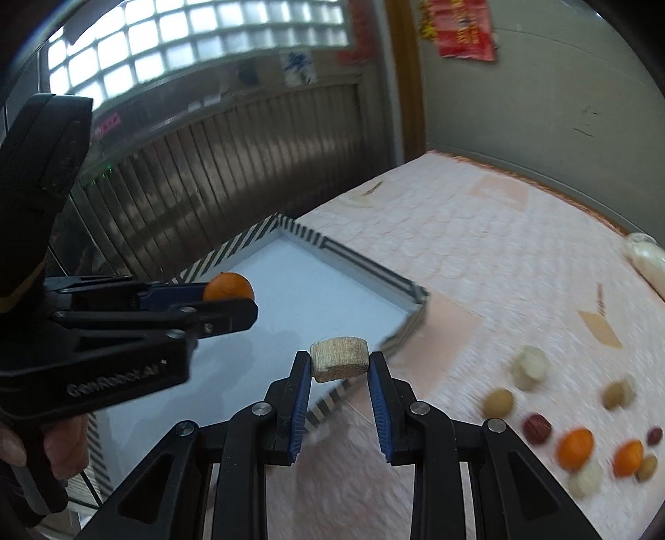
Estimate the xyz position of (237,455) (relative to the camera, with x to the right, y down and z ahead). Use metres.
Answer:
(-0.026, 0.043, 0.056)

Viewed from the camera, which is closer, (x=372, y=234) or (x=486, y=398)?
(x=486, y=398)

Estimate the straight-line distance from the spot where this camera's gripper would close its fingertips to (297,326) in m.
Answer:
0.107

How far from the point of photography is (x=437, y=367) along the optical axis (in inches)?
7.15

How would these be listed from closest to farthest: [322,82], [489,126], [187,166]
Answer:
[187,166]
[322,82]
[489,126]

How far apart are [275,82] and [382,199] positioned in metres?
0.302

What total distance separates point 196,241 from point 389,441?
0.451 meters

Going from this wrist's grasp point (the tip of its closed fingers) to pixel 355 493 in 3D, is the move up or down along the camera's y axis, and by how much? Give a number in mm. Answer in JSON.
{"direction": "down", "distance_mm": 91}

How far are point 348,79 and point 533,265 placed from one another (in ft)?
1.744

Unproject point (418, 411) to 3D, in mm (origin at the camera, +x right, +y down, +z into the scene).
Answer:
(28, 38, 75)

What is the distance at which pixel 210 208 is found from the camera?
1.305 feet

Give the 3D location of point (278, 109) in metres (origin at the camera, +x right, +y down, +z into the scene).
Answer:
(-0.105, -0.352, 0.382)

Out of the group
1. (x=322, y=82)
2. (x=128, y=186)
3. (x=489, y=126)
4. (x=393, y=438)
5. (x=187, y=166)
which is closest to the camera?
(x=393, y=438)

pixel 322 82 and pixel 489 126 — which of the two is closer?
pixel 322 82

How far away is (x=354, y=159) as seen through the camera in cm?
57.4

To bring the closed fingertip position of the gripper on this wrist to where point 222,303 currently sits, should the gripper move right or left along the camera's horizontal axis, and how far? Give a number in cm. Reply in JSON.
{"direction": "left", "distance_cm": 5.9}

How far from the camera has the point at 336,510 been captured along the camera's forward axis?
0.121 meters

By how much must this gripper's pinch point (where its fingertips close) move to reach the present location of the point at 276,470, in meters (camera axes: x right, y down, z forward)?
(-0.041, 0.086, 0.016)

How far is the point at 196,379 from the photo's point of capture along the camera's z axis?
0.203 m

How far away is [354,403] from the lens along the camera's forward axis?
0.174m

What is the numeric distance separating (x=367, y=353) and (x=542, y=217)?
398 mm

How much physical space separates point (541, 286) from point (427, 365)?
0.171 m

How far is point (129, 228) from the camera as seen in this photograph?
0.303 meters

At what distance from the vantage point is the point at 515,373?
0.156 metres

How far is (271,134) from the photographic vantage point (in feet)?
1.325

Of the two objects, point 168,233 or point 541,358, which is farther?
point 168,233

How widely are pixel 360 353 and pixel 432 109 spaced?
30.56 inches
